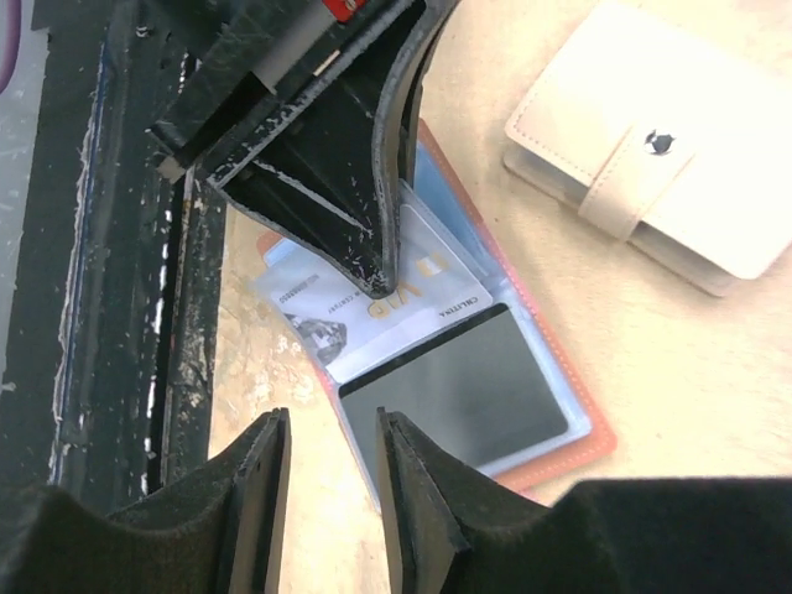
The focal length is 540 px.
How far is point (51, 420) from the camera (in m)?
0.310
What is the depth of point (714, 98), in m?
0.191
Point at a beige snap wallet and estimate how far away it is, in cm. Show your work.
Position in the image: (696, 154)
Endpoints: (624, 240), (731, 56)
Apparent size = √((731 − 624)² + (240 − 56)²) = 213 px
Physical size ≈ 7.5 cm
Distance from the camera = focal length × physical size / apparent size = 540 × 7.5 / 213 = 19.0 cm
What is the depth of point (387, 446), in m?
0.133
